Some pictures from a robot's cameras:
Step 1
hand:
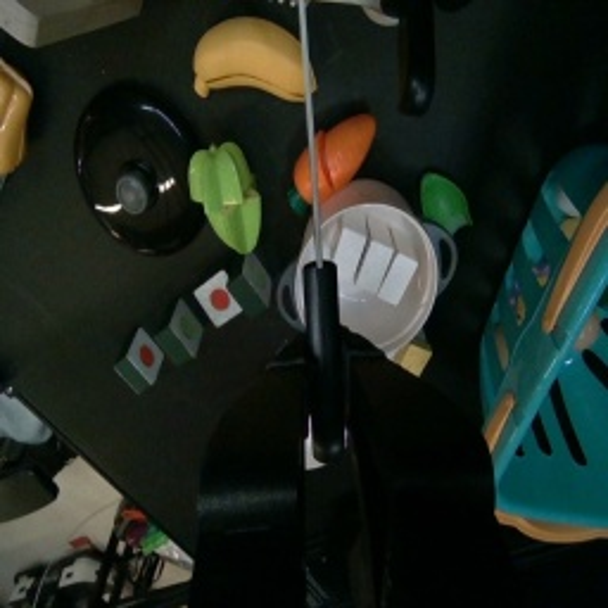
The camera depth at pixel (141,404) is 0.481 m.
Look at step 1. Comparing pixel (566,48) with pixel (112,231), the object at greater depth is pixel (112,231).
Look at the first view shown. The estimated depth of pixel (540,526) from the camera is 0.353 m.
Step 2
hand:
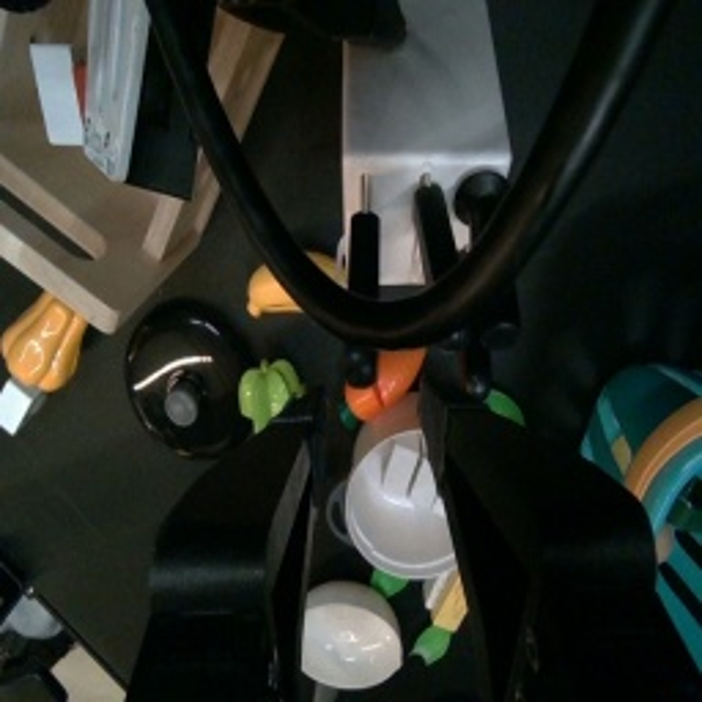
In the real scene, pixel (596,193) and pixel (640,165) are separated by 0.032 m, point to point.
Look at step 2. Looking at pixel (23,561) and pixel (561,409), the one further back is pixel (23,561).
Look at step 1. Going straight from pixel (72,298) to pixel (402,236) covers 0.355 m.
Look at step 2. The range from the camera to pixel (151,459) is 0.424 m.
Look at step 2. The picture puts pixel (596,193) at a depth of 0.319 m.
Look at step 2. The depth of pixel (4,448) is 0.428 m.
